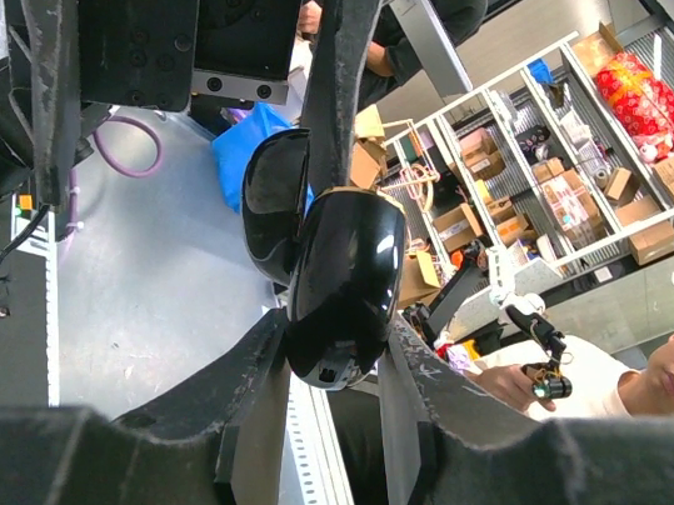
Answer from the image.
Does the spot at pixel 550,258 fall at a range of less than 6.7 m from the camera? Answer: yes
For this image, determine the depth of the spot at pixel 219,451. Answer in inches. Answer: It's 2.5 in away.
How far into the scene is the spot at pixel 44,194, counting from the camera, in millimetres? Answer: 136 mm.
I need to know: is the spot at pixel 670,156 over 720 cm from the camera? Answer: no
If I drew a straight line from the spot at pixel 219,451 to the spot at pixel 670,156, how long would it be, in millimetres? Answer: Around 3926 mm.
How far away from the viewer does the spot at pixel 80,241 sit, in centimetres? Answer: Depth: 55.1 cm.
